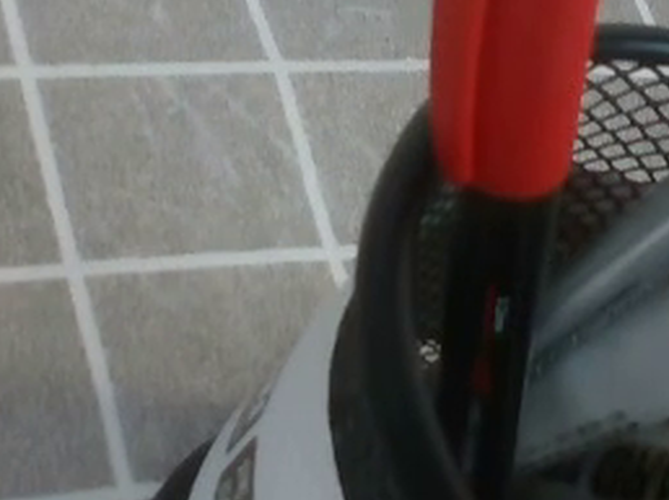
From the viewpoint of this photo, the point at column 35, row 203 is 26.5 centimeters away.
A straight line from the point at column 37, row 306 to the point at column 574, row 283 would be 9.8 centimeters long.
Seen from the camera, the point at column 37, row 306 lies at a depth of 25.5 centimeters.
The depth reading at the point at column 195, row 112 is 29.0 centimeters.
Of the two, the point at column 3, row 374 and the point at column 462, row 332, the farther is the point at column 3, row 374.
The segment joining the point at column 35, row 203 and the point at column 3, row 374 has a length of 3.3 centimeters.
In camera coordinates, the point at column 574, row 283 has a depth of 19.7 centimeters.
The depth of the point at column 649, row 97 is 19.2 centimeters.
